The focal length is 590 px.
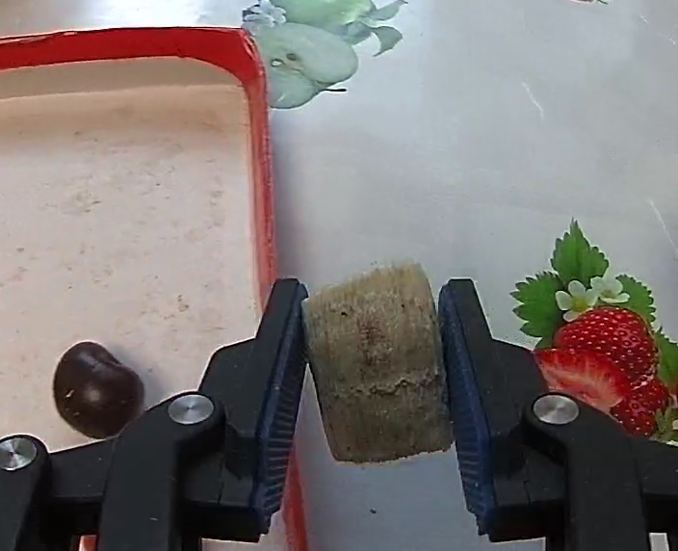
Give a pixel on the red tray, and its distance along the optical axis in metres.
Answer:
[262, 139], 0.199 metres

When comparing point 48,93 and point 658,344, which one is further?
point 48,93

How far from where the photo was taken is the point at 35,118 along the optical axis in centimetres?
22.5

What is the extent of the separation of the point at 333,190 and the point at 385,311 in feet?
0.409

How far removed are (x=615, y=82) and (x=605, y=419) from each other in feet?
0.787

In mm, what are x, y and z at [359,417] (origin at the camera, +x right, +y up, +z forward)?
(3, -26, 106)

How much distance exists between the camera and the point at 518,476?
0.076 meters

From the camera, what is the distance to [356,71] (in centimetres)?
25.4

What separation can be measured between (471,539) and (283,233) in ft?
0.402

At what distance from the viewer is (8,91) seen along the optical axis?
0.226m

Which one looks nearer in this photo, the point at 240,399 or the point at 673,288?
the point at 240,399

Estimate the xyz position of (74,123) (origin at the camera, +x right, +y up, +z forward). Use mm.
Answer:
(-111, 59, 225)

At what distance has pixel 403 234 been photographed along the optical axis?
215 mm

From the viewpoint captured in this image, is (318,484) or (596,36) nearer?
(318,484)

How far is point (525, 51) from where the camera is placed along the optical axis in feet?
0.883

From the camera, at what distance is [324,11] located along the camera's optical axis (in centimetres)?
27.4

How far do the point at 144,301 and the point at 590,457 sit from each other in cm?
15.6

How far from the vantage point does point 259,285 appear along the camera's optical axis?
0.199m
